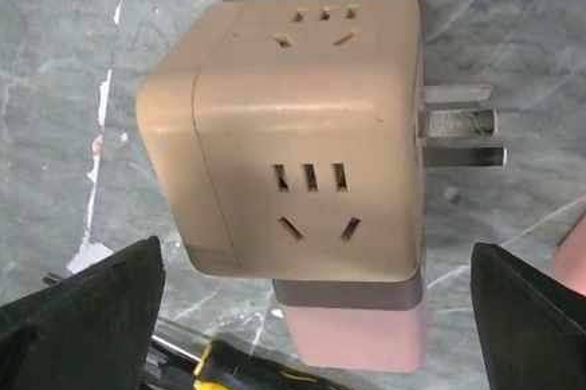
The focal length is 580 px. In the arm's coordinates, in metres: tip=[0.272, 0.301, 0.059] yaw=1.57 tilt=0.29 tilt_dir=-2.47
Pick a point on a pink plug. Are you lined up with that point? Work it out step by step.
Pink plug: at (352, 323)
Spot straight below the gripper: (317, 252)
Error right in the picture: about 0.009 m
Error up in the picture: about -0.025 m
Picture right, in the arm's axes = (cos(yaw), sin(yaw)) = (cos(1.57), sin(1.57)) = (0.001, 1.000)
Picture up, in the arm's axes = (-sin(yaw), cos(yaw)) = (-1.000, 0.001)
Move = error right * picture right + error up * picture up = 0.009 * (0.001, 1.000) + (-0.025) * (-1.000, 0.001) = (0.025, 0.009) m
Goal = tip + move = (0.272, 0.301) + (0.025, 0.009) = (0.297, 0.310) m
Distance to move = sqrt(0.025^2 + 0.009^2) = 0.027 m
Lined up (within 0.02 m)? 0.027 >= 0.02, so no
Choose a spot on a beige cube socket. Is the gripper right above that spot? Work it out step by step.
Beige cube socket: at (298, 129)
Spot straight below the gripper: (317, 252)
Error right in the picture: about 0.000 m
Error up in the picture: about 0.045 m
Picture right, in the arm's axes = (cos(yaw), sin(yaw)) = (cos(1.57), sin(1.57)) = (0.001, 1.000)
Picture up, in the arm's axes = (-sin(yaw), cos(yaw)) = (-1.000, 0.001)
Move = error right * picture right + error up * picture up = 0.000 * (0.001, 1.000) + 0.045 * (-1.000, 0.001) = (-0.045, 0.000) m
Goal = tip + move = (0.272, 0.301) + (-0.045, 0.000) = (0.227, 0.301) m
Distance to move = sqrt((-0.045)^2 + 0.000^2) = 0.045 m
Lined up (within 0.02 m)? 0.045 >= 0.02, so no
